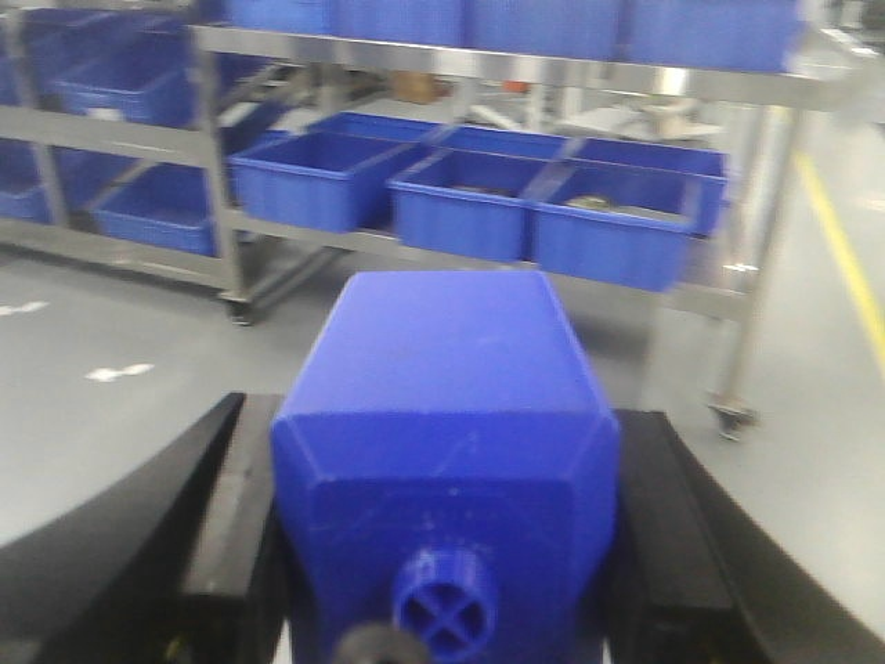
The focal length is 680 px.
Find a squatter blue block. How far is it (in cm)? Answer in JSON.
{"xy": [443, 374], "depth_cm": 9.5}
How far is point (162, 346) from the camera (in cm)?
210.7
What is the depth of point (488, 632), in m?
0.081
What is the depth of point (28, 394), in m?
1.897
